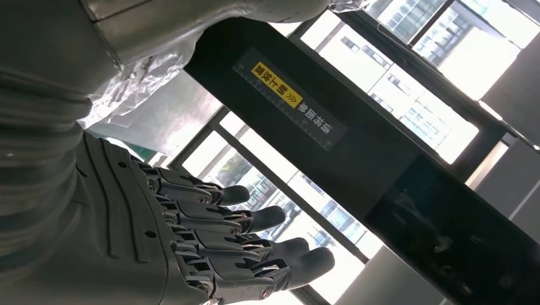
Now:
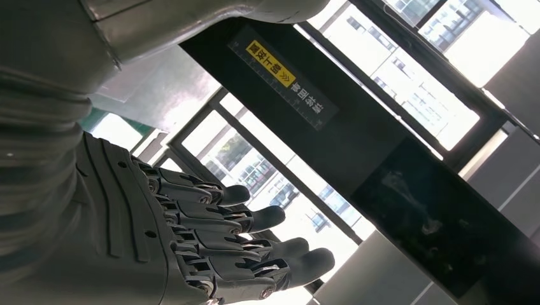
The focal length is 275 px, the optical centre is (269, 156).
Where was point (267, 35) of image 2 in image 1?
[271, 55]
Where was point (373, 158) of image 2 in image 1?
[385, 177]
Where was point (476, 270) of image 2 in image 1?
[501, 292]
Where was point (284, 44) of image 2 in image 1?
[289, 65]
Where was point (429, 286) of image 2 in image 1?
[443, 302]
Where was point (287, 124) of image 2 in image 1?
[295, 145]
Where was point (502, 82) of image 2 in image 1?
[498, 94]
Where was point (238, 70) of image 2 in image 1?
[243, 92]
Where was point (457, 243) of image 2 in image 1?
[479, 264]
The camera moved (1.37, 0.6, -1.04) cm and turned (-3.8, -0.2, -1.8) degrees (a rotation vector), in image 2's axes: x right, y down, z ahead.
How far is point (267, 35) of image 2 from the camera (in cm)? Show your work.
In image 1: (271, 55)
Lens distortion: small
Without the rotation = (271, 55) rotated by (3.8, 0.2, 1.8) degrees = (276, 34)
Shift in x = 276 − 267 = 9 px, too small to triangulate
Depth ≈ 40.5 cm
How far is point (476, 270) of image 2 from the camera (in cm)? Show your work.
In image 1: (501, 292)
Lens distortion: small
Without the rotation = (501, 292) rotated by (3.8, 0.2, 1.8) degrees = (492, 277)
Shift in x = 492 − 476 = 16 px
Pixels from centre = 492 − 269 = 223 px
Depth = (focal length × move right − pixels from centre × move ahead) / shift = (275 × 1.37 − 223 × (-1.04)) / 16 = (376.75 − (-231.92)) / 16 = 608.67 / 16 = 38.0 cm
